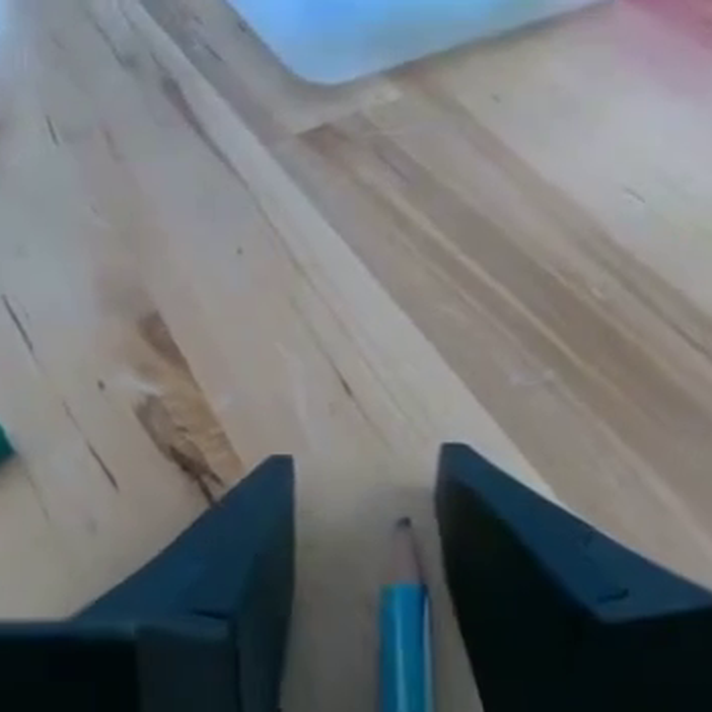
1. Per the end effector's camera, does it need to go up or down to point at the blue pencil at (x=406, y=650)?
down
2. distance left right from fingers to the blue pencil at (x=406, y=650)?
right 0.4 centimetres
